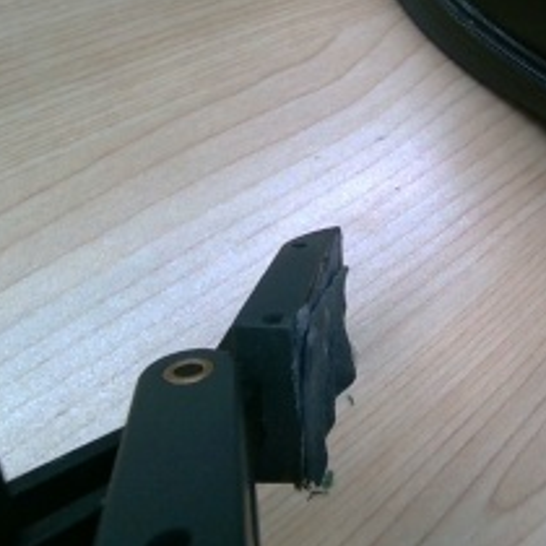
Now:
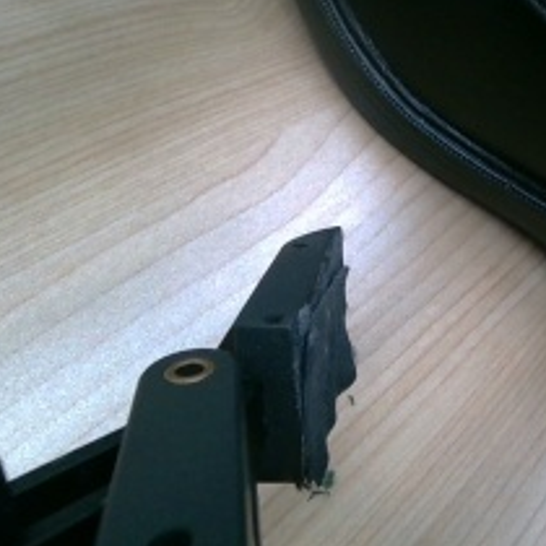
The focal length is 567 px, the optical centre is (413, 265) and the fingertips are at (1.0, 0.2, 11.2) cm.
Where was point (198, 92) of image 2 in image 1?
out of view
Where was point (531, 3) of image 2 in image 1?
out of view
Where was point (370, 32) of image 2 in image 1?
out of view
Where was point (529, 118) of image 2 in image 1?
out of view
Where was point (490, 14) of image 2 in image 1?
out of view
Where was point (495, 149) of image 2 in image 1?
[536, 46]
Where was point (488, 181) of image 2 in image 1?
[530, 80]
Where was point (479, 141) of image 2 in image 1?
[522, 39]
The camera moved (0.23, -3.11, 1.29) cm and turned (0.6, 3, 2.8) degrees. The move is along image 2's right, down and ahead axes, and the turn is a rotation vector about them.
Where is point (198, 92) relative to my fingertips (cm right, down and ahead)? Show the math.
In image 1: out of view, so can't triangulate
Depth ≈ 15.5 cm
Right of the camera = (x - centre x) * depth / focal length = (198 - 413) * 15.5 / 567 = -5.9 cm
Down from the camera = (y - centre y) * depth / focal length = (92 - 265) * 15.5 / 567 = -4.7 cm
From the fingertips = (right, down, depth) - fingertips = (-5.9, -4.7, 15.5) - (1.0, 0.2, 11.2) = (-6.9, -4.9, 4.3) cm
Between the fingers? no
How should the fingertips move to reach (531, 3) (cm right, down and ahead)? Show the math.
In image 1: out of view, so can't triangulate
Depth ≈ 12.7 cm
Right of the camera = (x - centre x) * depth / focal length = (531 - 413) * 12.7 / 567 = 2.6 cm
Down from the camera = (y - centre y) * depth / focal length = (3 - 265) * 12.7 / 567 = -5.9 cm
From the fingertips = (right, down, depth) - fingertips = (2.6, -5.9, 12.7) - (1.0, 0.2, 11.2) = (1.6, -6.1, 1.5) cm
Between the fingers? no
